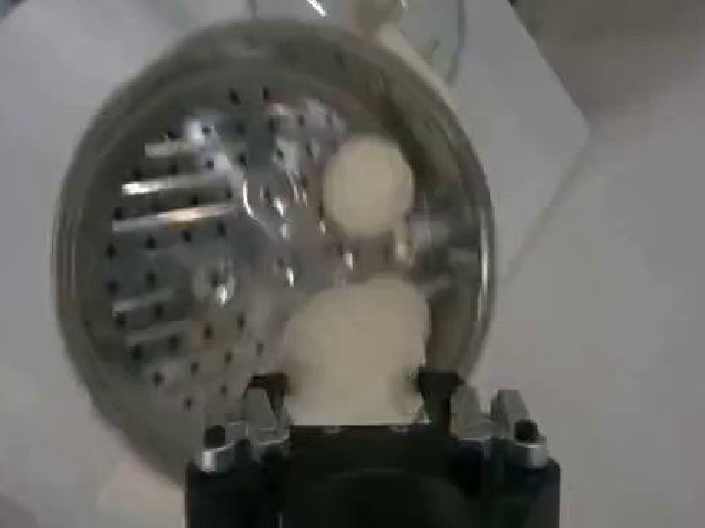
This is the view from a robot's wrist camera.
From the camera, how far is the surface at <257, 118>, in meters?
0.35 m

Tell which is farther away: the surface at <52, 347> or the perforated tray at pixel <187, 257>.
the surface at <52, 347>

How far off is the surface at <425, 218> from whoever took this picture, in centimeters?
40 cm

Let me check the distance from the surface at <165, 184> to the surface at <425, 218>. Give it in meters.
0.21 m

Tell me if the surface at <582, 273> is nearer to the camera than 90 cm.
yes

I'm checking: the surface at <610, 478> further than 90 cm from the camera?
no

